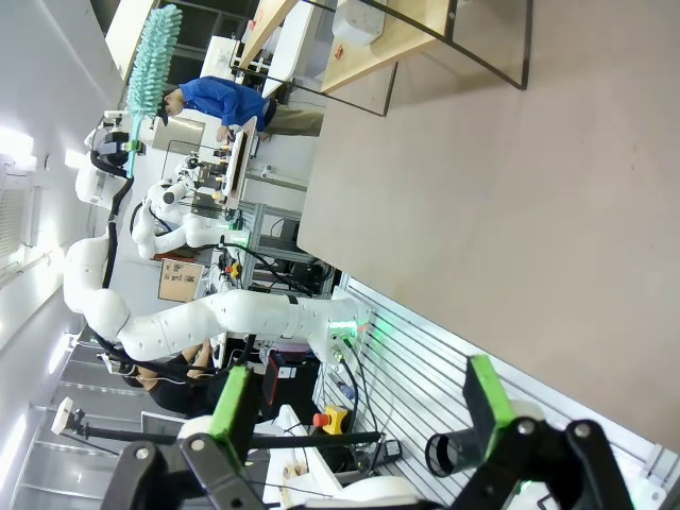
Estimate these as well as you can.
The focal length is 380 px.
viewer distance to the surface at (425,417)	764mm
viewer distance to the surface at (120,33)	4299mm
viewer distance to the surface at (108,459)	2673mm
